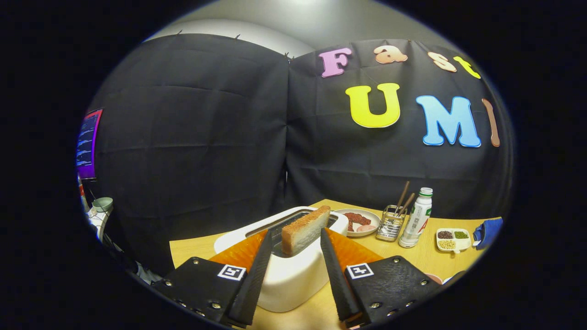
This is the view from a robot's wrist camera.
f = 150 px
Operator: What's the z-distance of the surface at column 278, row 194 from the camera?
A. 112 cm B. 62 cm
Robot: A
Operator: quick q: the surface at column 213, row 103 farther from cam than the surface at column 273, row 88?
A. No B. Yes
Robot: A
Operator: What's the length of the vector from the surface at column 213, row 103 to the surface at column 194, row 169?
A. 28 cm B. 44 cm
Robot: B
